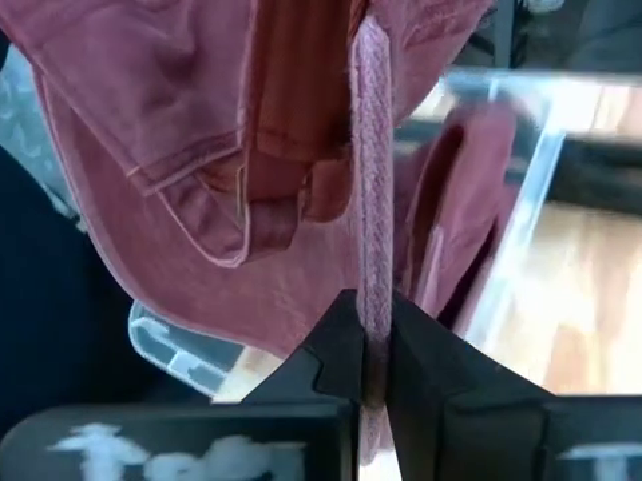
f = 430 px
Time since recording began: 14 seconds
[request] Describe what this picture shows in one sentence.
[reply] A black gripper is at a maroon fabric item with stitched edges and a strap, above a clear plastic container on a light wood-look surface.
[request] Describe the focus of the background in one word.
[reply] Blurry
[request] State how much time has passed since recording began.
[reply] 14 seconds
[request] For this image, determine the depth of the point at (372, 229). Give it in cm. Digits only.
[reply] 8.2
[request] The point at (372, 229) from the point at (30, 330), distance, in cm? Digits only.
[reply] 50.8
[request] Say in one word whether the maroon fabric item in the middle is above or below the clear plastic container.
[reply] Above
